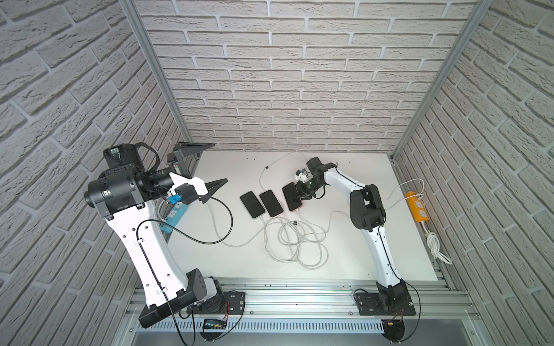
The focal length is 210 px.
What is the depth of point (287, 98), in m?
0.984
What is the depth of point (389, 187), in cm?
109.0
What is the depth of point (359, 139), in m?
1.183
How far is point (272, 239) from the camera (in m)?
0.910
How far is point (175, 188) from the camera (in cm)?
38.6
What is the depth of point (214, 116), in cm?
106.3
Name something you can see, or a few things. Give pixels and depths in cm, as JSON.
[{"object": "long white charging cable", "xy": [305, 244], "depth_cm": 88.8}, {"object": "phone with pink case", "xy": [269, 200], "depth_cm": 101.8}]
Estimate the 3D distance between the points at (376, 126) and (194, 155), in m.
1.043
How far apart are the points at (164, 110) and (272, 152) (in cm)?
58.0
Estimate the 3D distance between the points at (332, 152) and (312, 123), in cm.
25.0
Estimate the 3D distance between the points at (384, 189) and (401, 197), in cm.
8.9
